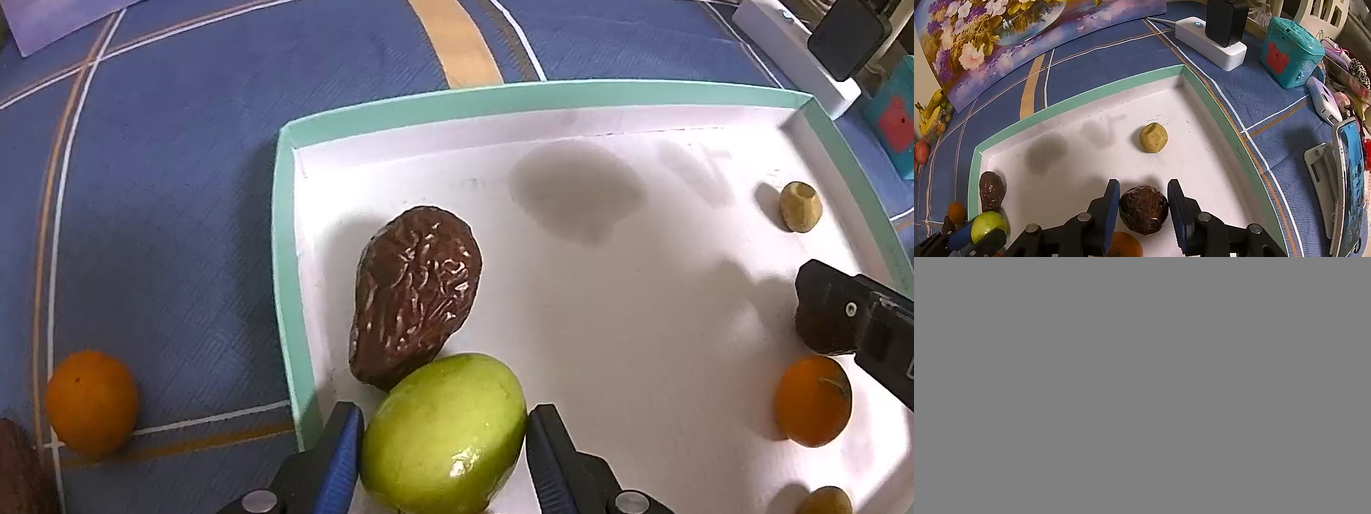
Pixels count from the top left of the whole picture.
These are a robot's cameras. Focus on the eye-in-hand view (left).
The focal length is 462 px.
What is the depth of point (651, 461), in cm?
13.9
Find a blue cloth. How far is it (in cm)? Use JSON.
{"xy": [191, 184], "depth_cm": 17.0}
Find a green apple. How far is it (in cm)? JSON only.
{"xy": [444, 440], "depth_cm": 9.9}
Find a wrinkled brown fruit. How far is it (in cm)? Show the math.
Location: (414, 294)
Edge pixels: (377, 388), (442, 209)
Span in the image = sqrt((442 - 377)^2 + (388 - 209)^2) = 190 px
Physical span: about 5.6 cm
Depth = focal length * physical span / span in the image = 462 * 5.6 / 190 = 13.6 cm
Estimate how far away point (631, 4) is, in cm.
24.6
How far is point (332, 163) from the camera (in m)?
0.168
